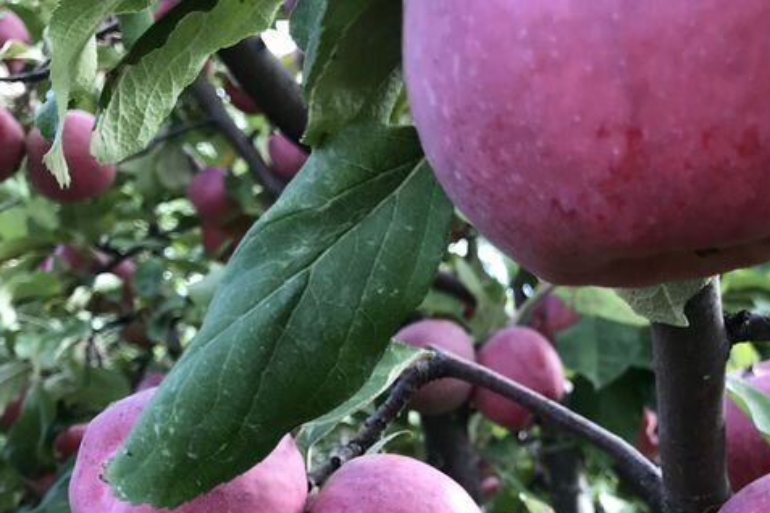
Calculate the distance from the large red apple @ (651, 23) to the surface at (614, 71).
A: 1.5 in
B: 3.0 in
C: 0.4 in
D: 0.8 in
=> C: 0.4 in
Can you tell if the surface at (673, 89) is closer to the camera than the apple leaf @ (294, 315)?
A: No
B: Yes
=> B: Yes
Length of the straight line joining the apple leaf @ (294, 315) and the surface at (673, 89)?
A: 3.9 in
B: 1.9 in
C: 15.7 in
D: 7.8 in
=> A: 3.9 in
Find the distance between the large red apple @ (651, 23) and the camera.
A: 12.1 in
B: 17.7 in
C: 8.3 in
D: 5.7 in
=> A: 12.1 in
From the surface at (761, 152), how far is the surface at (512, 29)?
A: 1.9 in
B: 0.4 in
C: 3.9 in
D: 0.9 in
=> A: 1.9 in
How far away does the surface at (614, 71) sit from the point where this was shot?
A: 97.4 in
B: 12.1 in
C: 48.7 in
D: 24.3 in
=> B: 12.1 in
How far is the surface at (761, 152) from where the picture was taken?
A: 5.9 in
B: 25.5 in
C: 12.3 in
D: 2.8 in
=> C: 12.3 in
